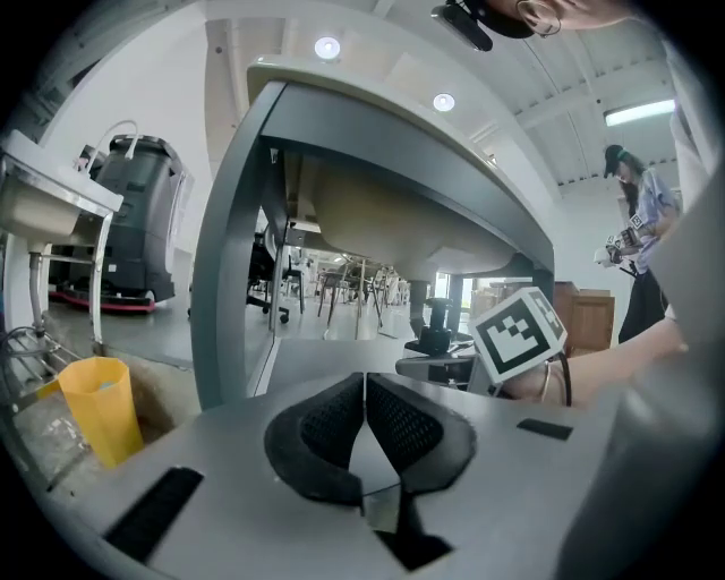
The distance from the camera to the spot at (227, 152) is 7.8 cm.
The range offset of the spot at (505, 190) beyond the spot at (241, 280) is 7.1 cm.
In the real scene, the spot at (482, 359) and the spot at (478, 201) are separated by 18.1 cm, point to point.
Comparing the spot at (291, 272) and the spot at (424, 338), the more distant object is the spot at (291, 272).
The camera is separated from the spot at (482, 359) by 13.9 cm.
The spot at (424, 338) lies at a distance from the spot at (241, 280) of about 23.4 cm.
Measured point to point, the spot at (291, 272) and the spot at (227, 152) are 159.2 cm apart.
The scene depth at the spot at (478, 201) is 17.2 cm.
